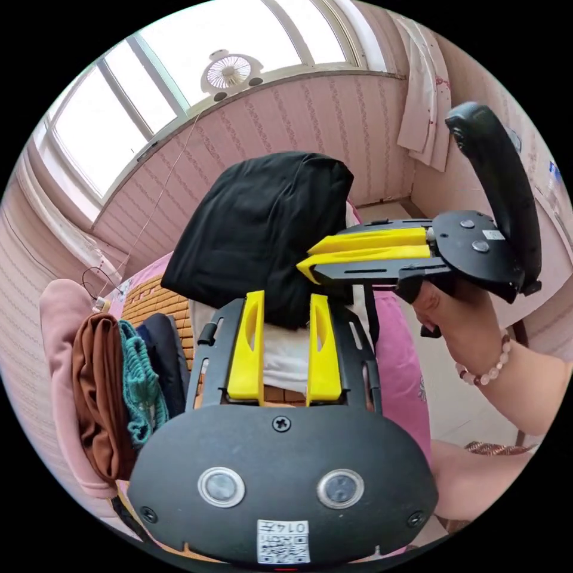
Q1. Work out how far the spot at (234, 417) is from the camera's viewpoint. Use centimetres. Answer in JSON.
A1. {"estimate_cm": 4.6}

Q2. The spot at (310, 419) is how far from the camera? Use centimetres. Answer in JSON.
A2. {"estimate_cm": 4.6}

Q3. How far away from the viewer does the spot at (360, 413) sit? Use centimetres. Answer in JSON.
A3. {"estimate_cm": 4.7}

